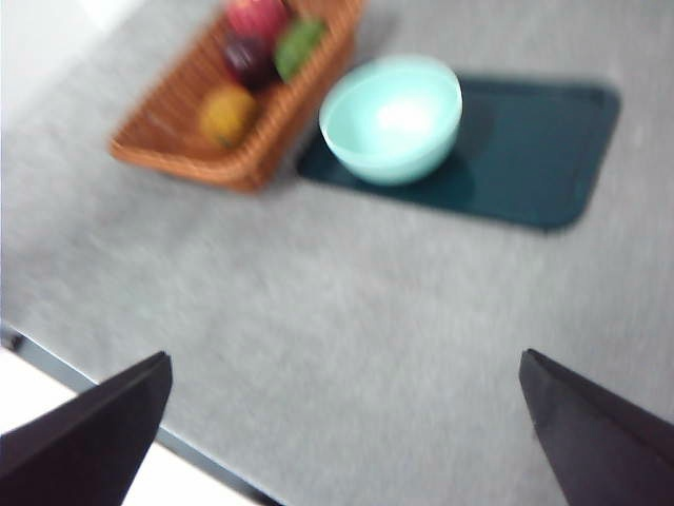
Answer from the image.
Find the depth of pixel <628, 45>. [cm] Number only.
43.6

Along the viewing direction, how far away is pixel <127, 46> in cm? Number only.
72.5

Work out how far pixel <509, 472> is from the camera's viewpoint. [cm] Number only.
28.6

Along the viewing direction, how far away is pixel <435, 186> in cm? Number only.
41.1

